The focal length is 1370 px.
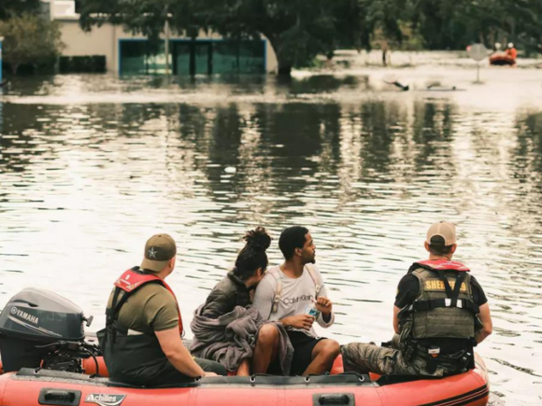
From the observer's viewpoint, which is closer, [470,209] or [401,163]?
[470,209]

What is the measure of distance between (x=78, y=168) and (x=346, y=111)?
2079cm

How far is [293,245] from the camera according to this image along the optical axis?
9.71 meters

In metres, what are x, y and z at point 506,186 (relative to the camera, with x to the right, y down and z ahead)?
(4.03, -0.29, 23.52)

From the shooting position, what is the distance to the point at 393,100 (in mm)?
53306

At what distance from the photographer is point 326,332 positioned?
12249 millimetres

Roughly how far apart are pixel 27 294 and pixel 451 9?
53.0m

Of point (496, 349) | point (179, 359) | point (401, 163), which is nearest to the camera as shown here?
point (179, 359)

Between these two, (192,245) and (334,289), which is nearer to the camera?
(334,289)

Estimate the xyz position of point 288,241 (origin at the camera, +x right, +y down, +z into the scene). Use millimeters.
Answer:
(123, 272, 9714)

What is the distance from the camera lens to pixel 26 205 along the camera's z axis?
20.5m

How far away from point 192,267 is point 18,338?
18.7 ft

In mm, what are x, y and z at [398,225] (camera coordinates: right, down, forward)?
(1736, 305, 18653)

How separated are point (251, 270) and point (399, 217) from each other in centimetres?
995

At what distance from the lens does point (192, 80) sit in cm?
7714

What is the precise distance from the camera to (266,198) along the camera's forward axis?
21408 mm

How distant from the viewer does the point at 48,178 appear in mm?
24271

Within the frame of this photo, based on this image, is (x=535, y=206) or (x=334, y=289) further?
(x=535, y=206)

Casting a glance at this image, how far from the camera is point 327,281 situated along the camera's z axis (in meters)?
14.6

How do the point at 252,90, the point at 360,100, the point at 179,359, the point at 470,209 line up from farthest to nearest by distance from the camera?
the point at 252,90
the point at 360,100
the point at 470,209
the point at 179,359

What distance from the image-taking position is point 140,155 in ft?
95.3

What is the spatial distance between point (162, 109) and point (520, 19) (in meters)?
19.4

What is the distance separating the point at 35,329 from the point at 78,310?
0.37m
